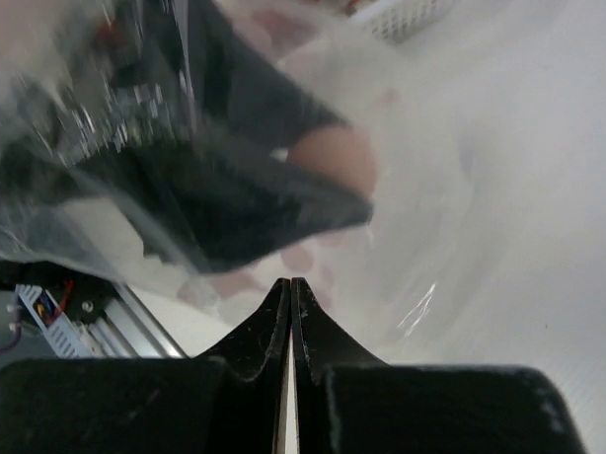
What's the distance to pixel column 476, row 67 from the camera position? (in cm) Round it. Close to 39cm.
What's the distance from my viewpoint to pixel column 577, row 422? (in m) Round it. That's 0.30m.
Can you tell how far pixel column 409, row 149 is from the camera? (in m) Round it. It's roughly 0.40m from the lens.
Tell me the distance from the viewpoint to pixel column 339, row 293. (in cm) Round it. Pixel column 339, row 293 sits about 39cm away.
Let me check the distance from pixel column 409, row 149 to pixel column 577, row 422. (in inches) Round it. I get 11in.
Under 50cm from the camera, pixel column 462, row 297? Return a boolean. True
